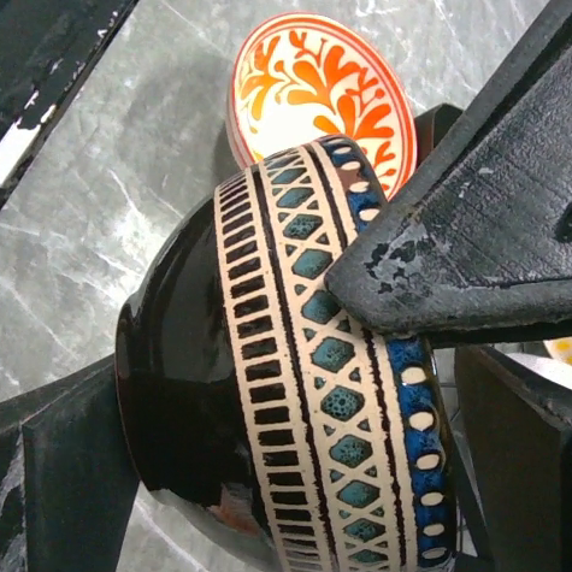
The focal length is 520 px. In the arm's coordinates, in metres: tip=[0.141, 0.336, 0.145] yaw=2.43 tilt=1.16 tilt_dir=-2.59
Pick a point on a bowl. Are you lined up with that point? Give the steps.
Bowl: pixel (316, 87)
Going straight down, the gripper lands at: (310, 352)
Offset right in the picture ≈ 0.072 m
Offset up in the picture ≈ 0.164 m
Picture right, in the arm's axes = (cos(yaw), sin(yaw)) = (cos(2.43), sin(2.43)) = (-0.757, 0.653)
Picture up, in the arm's axes = (-sin(yaw), cos(yaw)) = (-0.653, -0.757)
Move = offset right × picture right + offset up × picture up = 0.072 × (-0.757, 0.653) + 0.164 × (-0.653, -0.757) = (-0.162, -0.077) m
Goal = tip + move = (0.141, 0.336) + (-0.162, -0.077) = (-0.021, 0.259) m
Length of the move = √((-0.162)² + (-0.077)²) = 0.179 m
Lined up (within 0.02 m)? 0.179 ≥ 0.02, so no
